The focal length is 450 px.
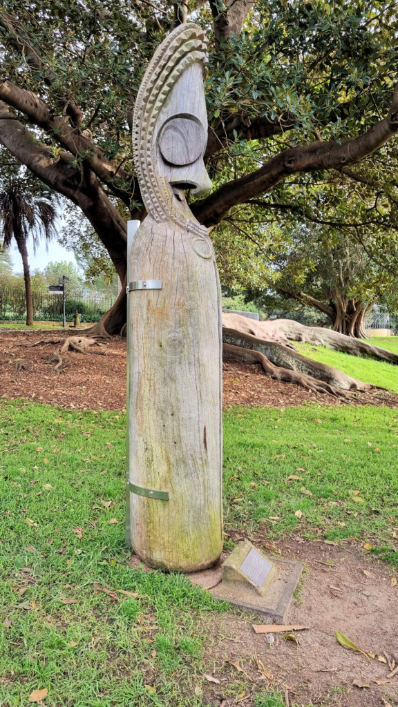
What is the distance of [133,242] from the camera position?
2988mm

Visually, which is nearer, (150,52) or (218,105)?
(218,105)

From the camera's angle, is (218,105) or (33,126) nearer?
(218,105)

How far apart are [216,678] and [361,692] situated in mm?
655

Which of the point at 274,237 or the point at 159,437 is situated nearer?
the point at 159,437

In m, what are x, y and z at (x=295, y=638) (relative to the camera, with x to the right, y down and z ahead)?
(0.50, 1.48, 2.33)

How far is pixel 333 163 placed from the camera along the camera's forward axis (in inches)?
272

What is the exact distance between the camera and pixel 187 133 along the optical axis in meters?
2.81

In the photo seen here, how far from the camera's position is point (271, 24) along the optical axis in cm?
598

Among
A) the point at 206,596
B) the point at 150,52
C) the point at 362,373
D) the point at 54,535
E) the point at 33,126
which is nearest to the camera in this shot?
the point at 206,596

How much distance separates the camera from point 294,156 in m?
7.40

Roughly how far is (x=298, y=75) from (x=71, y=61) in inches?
125

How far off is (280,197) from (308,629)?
8.98 m

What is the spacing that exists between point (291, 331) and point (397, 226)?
797 cm

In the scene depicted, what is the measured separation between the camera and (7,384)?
7641 mm

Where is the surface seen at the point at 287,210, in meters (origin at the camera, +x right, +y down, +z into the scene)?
(2.07, -3.37, 10.52)

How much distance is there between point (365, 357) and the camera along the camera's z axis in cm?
1595

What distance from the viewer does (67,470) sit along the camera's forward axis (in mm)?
4453

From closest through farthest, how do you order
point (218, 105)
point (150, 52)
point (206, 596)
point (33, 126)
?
point (206, 596) → point (218, 105) → point (150, 52) → point (33, 126)

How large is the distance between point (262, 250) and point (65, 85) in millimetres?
6846

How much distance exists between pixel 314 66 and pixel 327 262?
16.0 m

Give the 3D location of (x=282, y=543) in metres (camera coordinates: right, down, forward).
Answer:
(0.65, 1.48, 3.50)

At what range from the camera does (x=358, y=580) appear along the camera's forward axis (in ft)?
9.82
